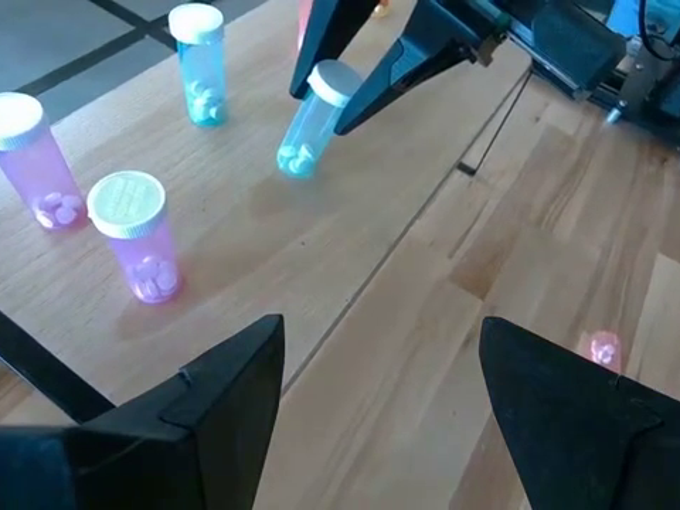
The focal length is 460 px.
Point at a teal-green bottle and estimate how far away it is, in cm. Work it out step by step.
Position in the image: (197, 64)
Endpoints: (180, 69), (224, 59)
Apparent span = √((224 - 180)² + (69 - 59)²) = 45 px
True span ≈ 2.4 cm
Depth = focal length · true span / apparent span = 460 · 2.4 / 45 = 24.5 cm
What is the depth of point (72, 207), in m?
0.218
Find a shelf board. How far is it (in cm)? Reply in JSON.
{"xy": [248, 284], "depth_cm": 21.9}
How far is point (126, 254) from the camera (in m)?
0.173
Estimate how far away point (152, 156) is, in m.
0.252
